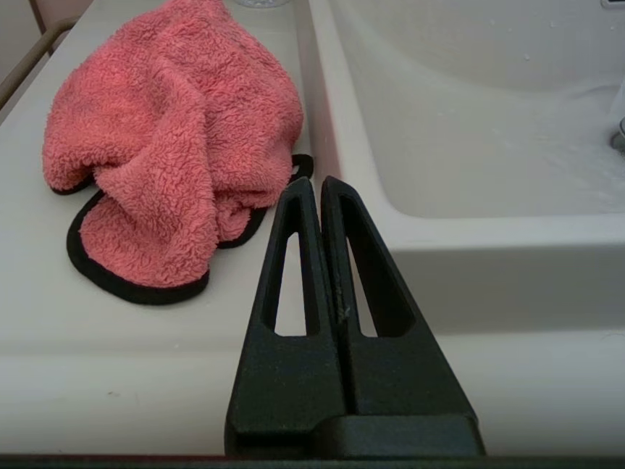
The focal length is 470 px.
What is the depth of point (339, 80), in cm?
25.3
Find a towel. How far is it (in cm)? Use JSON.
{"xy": [173, 129], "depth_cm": 21.0}
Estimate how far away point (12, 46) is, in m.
0.593
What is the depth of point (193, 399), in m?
0.178
